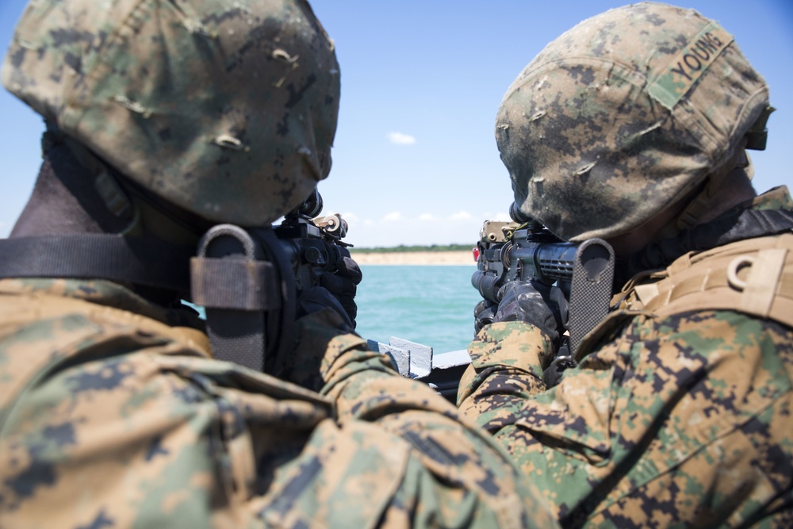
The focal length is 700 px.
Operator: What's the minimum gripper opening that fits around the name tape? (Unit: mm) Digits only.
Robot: 35
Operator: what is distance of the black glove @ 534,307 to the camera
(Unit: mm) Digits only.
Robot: 1045
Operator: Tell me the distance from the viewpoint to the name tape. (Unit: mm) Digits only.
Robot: 769
